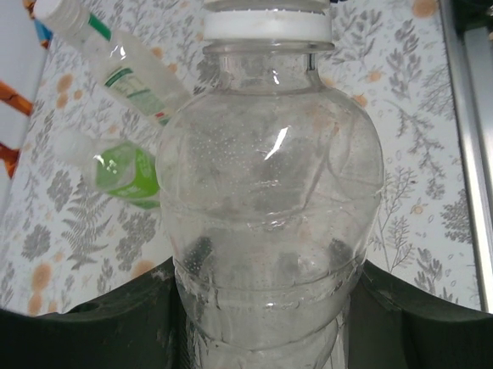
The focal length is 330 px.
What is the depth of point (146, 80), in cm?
40.0
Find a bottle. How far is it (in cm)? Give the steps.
Location: (127, 69)
Edges: (92, 72), (129, 34)
Apparent span = sqrt((129 - 92)^2 + (72 - 34)^2) = 53 px
Actual span: about 6.1 cm
Distance from the camera = focal length * actual span / apparent span = 330 * 6.1 / 53 = 38.0 cm
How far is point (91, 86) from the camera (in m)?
0.587
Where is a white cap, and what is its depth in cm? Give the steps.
Location: (74, 146)
Edges: (55, 138), (88, 155)
Apparent span = sqrt((88 - 55)^2 + (155 - 138)^2) = 37 px
Actual span: about 3.4 cm
Distance from the camera = focal length * actual span / apparent span = 330 * 3.4 / 37 = 30.3 cm
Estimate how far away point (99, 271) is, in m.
0.461
